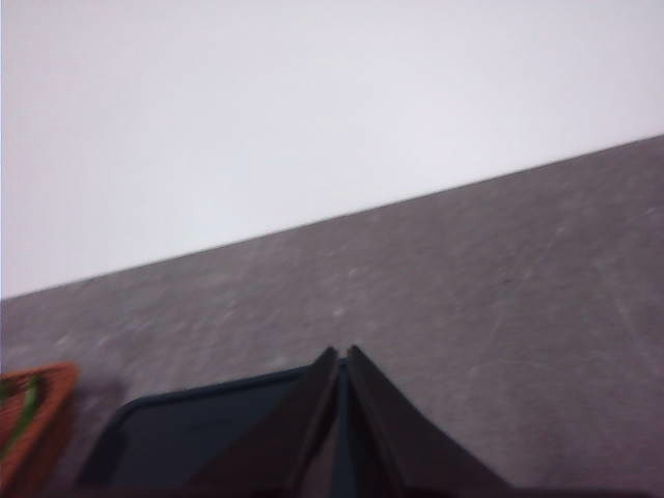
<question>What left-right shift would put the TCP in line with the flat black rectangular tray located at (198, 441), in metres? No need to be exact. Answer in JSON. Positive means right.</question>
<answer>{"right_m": -0.13}</answer>
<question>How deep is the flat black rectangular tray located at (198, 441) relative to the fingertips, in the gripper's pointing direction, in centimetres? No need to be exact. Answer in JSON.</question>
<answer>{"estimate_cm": 22}</answer>
